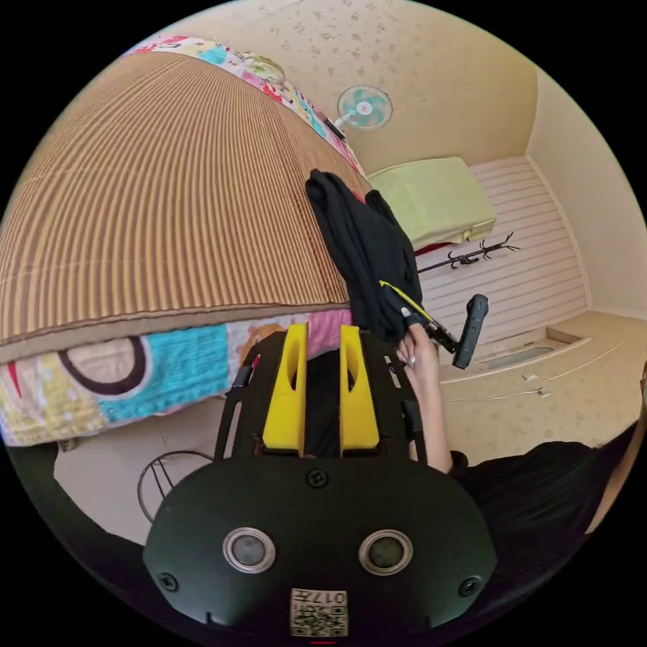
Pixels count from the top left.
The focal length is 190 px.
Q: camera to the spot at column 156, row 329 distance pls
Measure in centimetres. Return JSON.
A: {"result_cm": 10.5}
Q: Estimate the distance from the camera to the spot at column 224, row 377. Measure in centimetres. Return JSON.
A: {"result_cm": 15.7}
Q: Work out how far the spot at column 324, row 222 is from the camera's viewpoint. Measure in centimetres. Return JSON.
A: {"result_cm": 30.8}
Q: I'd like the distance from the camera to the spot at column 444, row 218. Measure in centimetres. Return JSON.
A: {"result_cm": 137.9}
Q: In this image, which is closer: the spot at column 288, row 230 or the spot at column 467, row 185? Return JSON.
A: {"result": "spot at column 288, row 230"}
